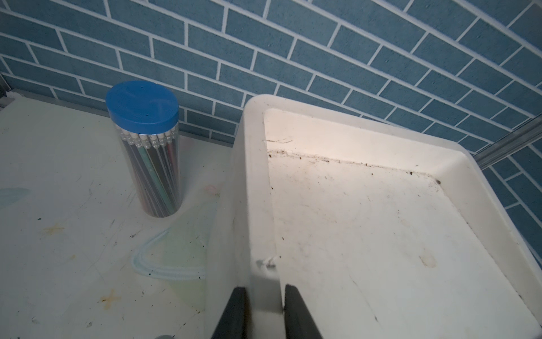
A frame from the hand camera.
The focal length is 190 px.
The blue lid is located 21.0 centimeters from the end effector's fingertips.
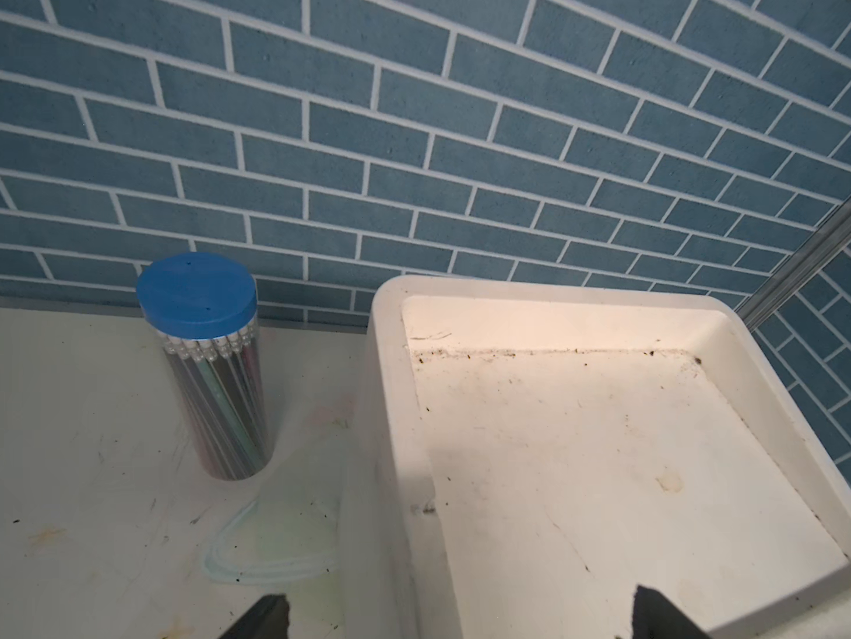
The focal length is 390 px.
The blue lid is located 25.6 centimeters from the end effector's fingertips.
